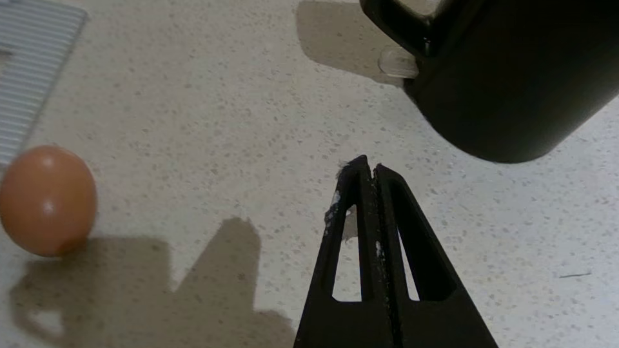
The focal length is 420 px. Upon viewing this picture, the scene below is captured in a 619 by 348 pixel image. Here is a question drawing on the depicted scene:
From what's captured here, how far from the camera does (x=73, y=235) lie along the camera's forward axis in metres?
0.209

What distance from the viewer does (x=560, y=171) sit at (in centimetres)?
30.2

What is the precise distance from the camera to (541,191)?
0.963 ft

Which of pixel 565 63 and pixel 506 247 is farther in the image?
pixel 506 247

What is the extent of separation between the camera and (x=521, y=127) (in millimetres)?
258

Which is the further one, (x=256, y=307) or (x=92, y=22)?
(x=92, y=22)

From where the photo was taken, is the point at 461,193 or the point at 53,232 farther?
the point at 461,193

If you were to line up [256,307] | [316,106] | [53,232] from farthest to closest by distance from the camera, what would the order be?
[316,106] > [256,307] > [53,232]

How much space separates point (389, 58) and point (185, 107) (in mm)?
153

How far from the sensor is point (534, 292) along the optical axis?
0.863 ft

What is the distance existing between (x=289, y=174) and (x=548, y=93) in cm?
16.1

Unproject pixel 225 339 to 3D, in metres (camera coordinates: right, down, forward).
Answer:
(-0.047, 0.094, 0.233)

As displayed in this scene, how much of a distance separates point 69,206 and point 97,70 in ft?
0.395

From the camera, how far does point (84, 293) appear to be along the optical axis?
234 millimetres

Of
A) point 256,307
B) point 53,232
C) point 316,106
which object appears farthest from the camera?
point 316,106

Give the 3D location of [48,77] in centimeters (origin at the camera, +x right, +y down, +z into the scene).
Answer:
(-16.7, -6.1, 27.8)

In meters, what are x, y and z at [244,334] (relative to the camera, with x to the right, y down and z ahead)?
(-0.037, 0.092, 0.235)

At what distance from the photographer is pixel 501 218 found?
0.281m

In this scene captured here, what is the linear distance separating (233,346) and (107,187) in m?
0.122

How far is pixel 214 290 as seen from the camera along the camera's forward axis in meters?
0.243

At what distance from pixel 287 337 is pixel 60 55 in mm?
233

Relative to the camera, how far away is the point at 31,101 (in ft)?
0.882

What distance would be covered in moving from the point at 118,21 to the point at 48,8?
4.5cm
